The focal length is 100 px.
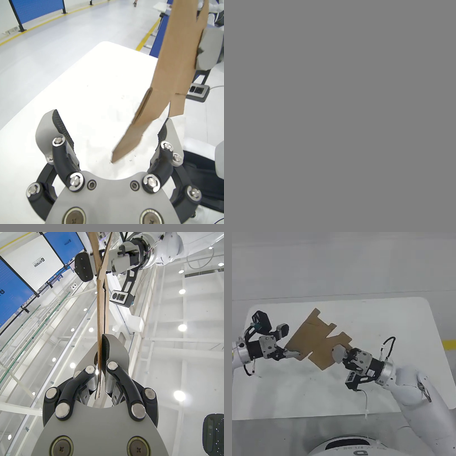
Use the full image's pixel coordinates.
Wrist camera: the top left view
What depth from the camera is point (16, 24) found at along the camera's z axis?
1.87 m

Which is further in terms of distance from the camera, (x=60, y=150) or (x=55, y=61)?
(x=55, y=61)

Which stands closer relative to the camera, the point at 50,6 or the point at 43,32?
the point at 43,32

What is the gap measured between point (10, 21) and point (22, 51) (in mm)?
857

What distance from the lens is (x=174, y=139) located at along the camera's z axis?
3.69 inches

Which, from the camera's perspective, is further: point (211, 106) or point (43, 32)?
point (43, 32)

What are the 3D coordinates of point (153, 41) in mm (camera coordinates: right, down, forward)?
(1000, -1700, 2395)

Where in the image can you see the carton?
(171, 63)

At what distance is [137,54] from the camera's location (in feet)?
2.12

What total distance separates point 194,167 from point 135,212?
0.97 metres

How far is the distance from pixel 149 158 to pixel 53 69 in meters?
1.73

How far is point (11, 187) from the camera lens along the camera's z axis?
243mm

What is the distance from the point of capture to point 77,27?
2.33m

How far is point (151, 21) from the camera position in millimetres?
3162

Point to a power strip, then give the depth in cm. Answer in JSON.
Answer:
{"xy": [198, 90], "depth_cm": 22.7}

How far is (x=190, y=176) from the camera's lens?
0.66 meters

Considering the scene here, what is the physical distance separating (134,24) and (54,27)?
2.12 m

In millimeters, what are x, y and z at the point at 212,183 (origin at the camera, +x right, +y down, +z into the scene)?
(628, 442, 558)

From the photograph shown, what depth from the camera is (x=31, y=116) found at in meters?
0.36
